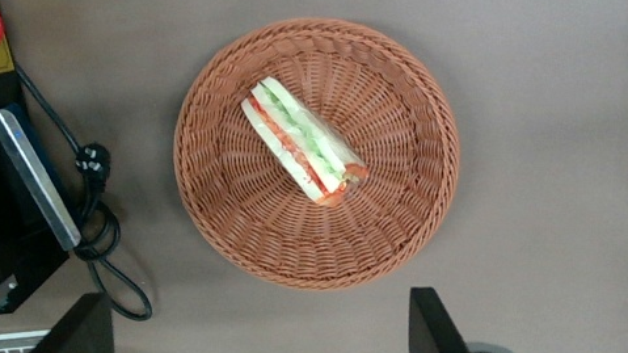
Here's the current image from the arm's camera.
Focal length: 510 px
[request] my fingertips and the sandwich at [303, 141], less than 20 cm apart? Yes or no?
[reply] No
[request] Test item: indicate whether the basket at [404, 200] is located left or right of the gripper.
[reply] The answer is right.
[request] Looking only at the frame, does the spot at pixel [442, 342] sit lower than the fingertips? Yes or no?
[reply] Yes.
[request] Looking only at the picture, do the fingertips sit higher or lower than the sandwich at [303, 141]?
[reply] The fingertips are lower in the picture.
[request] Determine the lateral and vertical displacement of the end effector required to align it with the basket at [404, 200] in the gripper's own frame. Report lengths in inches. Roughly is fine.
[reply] Move the gripper 4 in right and 4 in down.
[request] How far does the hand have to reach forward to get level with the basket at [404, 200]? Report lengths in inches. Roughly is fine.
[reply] Roughly 16 in.
